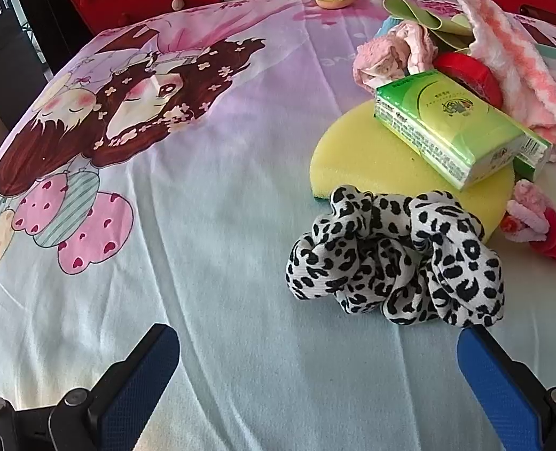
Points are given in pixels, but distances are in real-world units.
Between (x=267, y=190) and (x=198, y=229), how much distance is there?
45 mm

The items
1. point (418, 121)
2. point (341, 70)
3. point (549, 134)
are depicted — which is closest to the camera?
point (418, 121)

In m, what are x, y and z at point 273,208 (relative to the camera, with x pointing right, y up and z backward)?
(-0.002, 0.009, -0.180)

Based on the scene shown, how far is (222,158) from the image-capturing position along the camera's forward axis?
0.691 ft

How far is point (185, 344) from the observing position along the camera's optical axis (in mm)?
145

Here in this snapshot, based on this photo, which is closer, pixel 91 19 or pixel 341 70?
pixel 341 70

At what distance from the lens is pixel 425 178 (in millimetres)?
139

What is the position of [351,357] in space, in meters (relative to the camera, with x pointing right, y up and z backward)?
(0.030, -0.056, -0.129)

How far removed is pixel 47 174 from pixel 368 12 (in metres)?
0.40

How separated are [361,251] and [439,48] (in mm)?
161

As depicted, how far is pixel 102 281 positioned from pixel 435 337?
18.2cm

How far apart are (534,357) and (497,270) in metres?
0.07

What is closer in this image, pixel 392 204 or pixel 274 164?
pixel 392 204

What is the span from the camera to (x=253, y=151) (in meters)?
0.21

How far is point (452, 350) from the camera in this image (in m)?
0.12

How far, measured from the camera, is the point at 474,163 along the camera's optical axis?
115 mm

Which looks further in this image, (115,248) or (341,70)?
(341,70)

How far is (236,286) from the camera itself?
158 millimetres

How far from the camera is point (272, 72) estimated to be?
0.27 metres

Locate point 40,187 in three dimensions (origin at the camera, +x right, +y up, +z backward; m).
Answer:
(-0.213, 0.035, -0.235)

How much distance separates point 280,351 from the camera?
0.14 m

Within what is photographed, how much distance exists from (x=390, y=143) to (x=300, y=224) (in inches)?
2.44

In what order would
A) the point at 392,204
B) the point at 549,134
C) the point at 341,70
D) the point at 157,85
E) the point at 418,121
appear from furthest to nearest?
the point at 157,85 → the point at 341,70 → the point at 549,134 → the point at 418,121 → the point at 392,204
